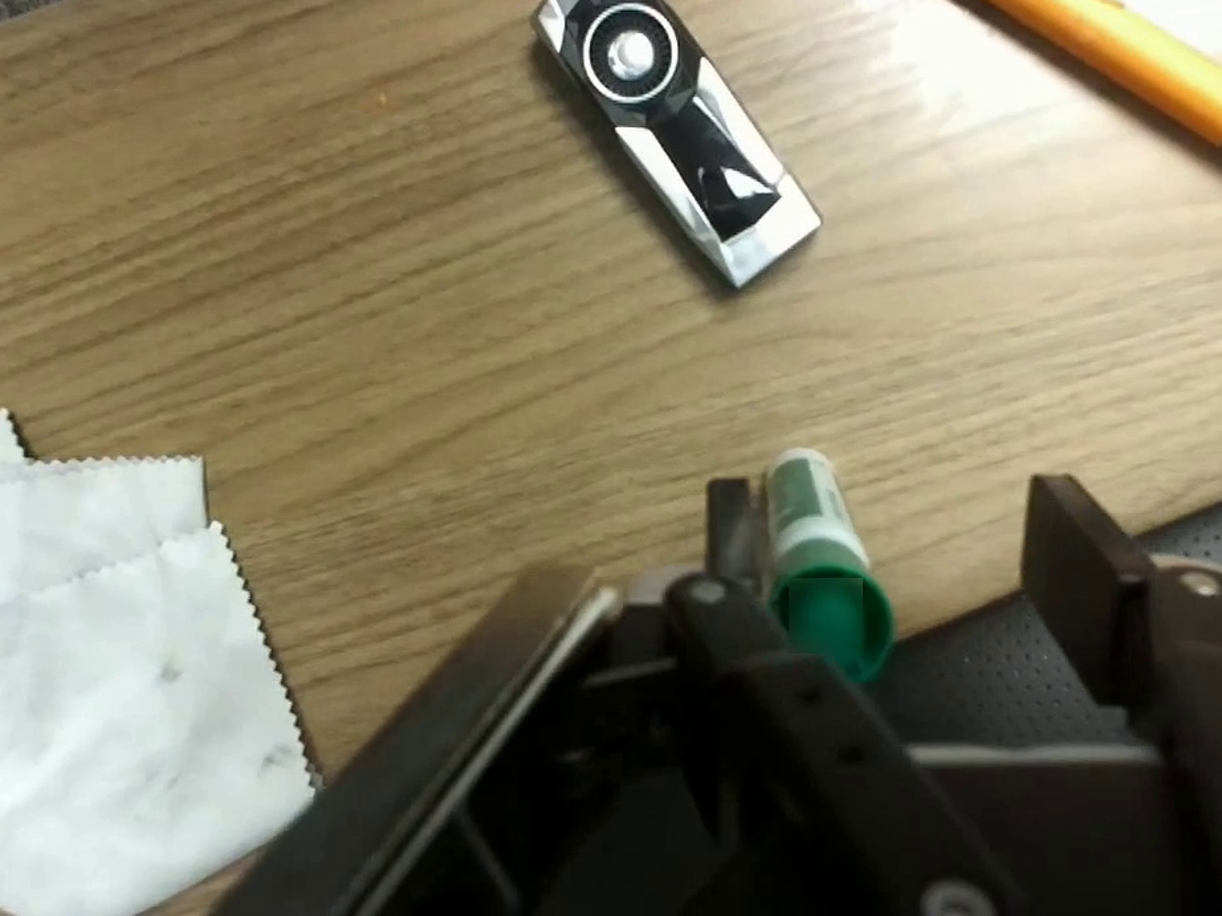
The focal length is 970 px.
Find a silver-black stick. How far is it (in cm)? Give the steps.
Location: (676, 121)
Edge pixels: (623, 150), (721, 76)
Size in the image = √((721 - 623)² + (150 - 76)²) = 123 px
True size ≈ 2.9 cm
Depth = focal length · true size / size in the image = 970 · 2.9 / 123 = 22.9 cm
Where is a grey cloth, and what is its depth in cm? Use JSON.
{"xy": [81, 679], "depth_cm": 26.6}
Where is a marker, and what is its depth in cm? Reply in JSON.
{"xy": [813, 512], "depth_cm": 18.8}
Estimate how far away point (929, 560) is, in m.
0.255
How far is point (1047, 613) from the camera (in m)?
0.160
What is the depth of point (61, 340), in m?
0.262
